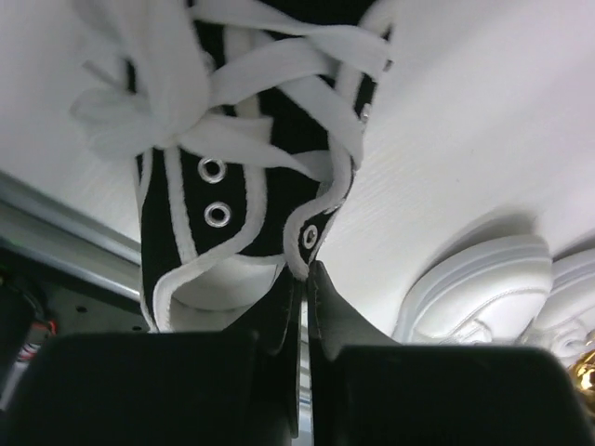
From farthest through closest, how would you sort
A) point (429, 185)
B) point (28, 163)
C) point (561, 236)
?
point (561, 236) > point (429, 185) > point (28, 163)

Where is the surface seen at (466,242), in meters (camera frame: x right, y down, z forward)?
(0.122, 0.014, 0.269)

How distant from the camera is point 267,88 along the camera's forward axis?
0.340 feet

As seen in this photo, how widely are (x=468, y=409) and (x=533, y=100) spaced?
216 mm

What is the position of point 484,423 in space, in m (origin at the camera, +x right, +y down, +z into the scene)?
(0.015, 0.016, 0.029)

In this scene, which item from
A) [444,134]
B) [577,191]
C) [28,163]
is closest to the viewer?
[28,163]

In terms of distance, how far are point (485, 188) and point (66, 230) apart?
25.7cm

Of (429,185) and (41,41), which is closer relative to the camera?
(41,41)

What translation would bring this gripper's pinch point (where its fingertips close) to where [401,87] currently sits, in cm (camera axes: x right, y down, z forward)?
(4.7, -8.6, 2.8)

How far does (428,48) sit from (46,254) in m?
0.23

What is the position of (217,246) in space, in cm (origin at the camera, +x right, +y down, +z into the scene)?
(-2.9, 0.8, 12.5)

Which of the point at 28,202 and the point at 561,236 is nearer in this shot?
the point at 28,202

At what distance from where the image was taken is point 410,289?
0.977ft

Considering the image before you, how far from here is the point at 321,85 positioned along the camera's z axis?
0.11 metres

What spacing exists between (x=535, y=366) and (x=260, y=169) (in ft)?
0.32

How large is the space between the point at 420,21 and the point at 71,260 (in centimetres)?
22.8

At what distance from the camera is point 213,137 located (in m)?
0.11

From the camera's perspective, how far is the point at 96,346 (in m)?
0.03

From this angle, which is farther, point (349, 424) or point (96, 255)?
point (96, 255)

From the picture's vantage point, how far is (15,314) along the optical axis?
7.92 inches

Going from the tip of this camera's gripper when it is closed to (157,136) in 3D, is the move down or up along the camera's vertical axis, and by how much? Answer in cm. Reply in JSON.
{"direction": "up", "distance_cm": 4.6}

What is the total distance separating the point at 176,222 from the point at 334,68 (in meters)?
0.07

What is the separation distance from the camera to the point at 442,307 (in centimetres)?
26.7

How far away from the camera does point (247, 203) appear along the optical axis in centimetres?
12.2

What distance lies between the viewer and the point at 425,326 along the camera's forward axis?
11.16 inches

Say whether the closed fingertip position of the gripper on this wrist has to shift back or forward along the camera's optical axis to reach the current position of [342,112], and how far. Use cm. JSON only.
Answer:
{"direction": "back", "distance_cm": 3.9}

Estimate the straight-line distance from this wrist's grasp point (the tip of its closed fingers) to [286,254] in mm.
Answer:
21
